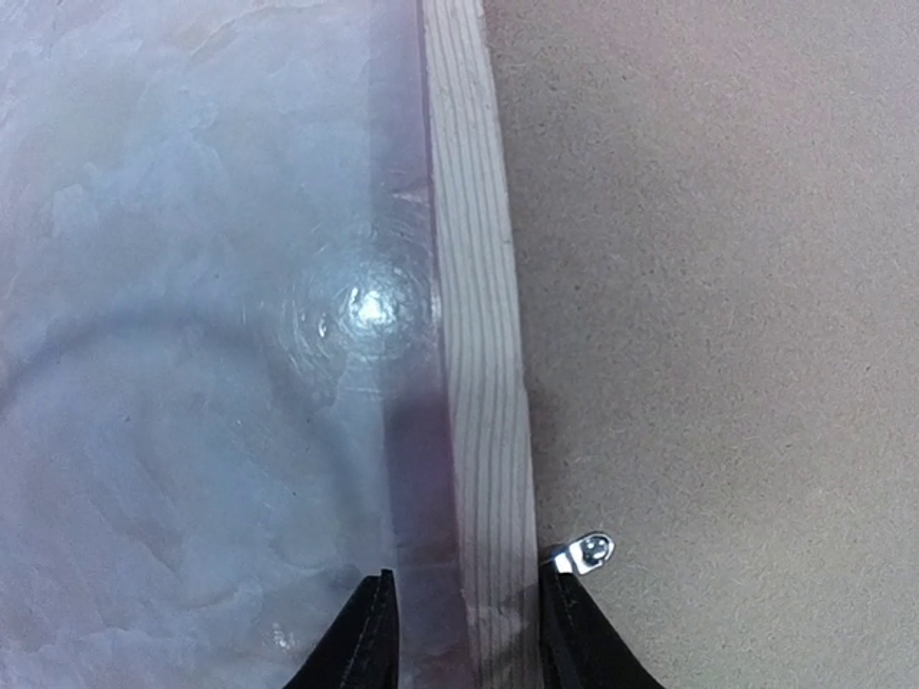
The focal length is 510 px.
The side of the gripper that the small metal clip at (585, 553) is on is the right.
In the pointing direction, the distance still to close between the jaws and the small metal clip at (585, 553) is 1.2 centimetres.
